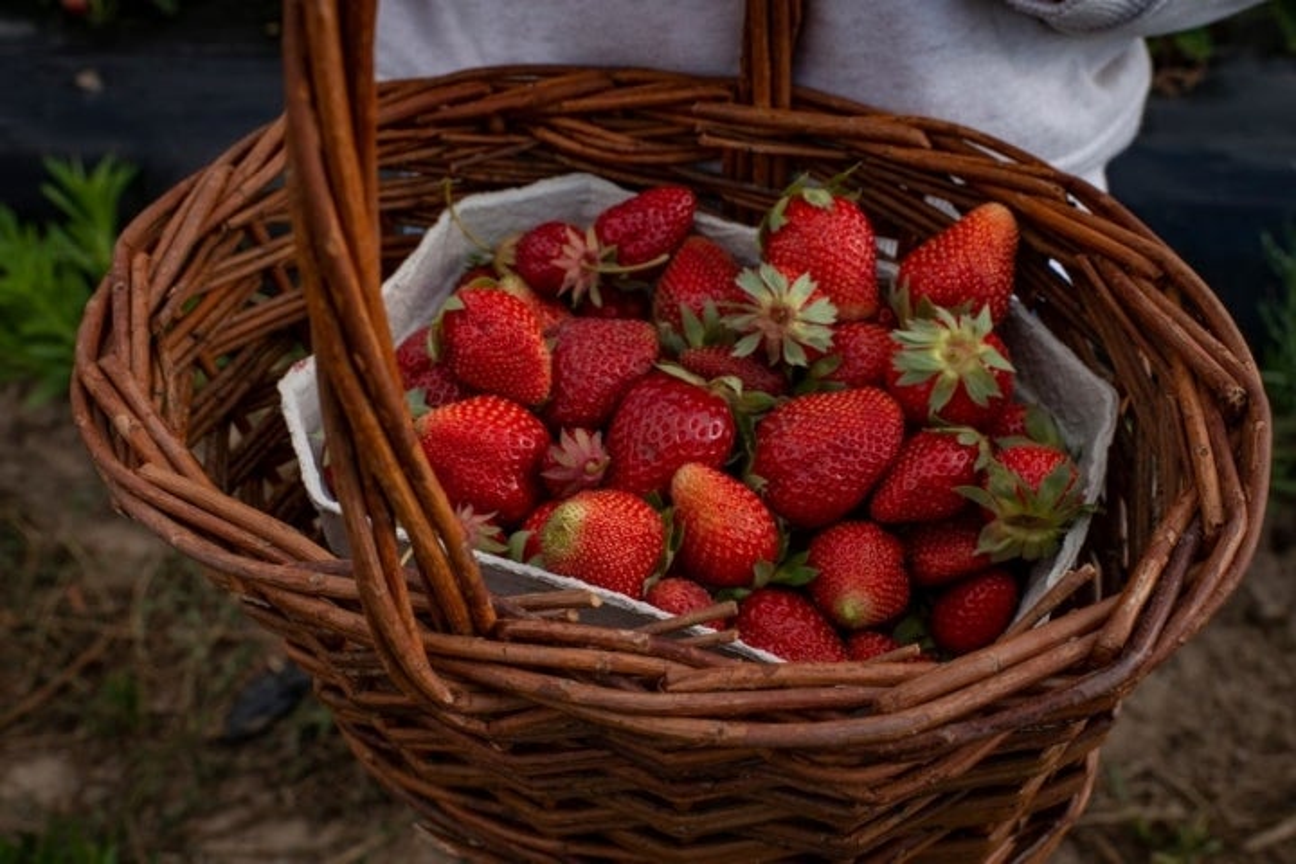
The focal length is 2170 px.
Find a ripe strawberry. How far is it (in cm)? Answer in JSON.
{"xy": [825, 452], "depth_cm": 55.3}
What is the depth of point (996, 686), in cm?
46.3
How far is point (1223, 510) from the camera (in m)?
0.502
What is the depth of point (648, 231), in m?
0.611
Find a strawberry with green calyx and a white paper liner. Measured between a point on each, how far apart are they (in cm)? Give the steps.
Strawberry with green calyx: pixel (825, 245), depth ≈ 58.2 cm
White paper liner: pixel (740, 240), depth ≈ 62.1 cm
Gap across the image ≈ 2.2 cm
Depth gap = 62.1 − 58.2 = 3.9 cm
Total distance = √(gap across the image² + depth gap²) = √(2.2² + 3.9²) = 4.5 cm
